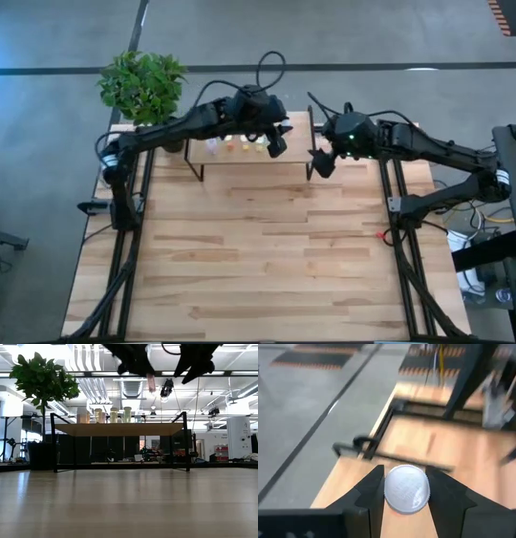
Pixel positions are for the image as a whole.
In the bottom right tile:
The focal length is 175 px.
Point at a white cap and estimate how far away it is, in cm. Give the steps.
Location: (407, 489)
Opposite edges: (407, 464), (407, 514)
Span in the image = 514 - 464 = 50 px
True span ≈ 2.6 cm
Distance from the camera = focal length × true span / span in the image = 175 × 2.6 / 50 = 9.1 cm
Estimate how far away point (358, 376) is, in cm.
236.2
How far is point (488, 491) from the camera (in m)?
0.398
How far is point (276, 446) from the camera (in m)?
1.738
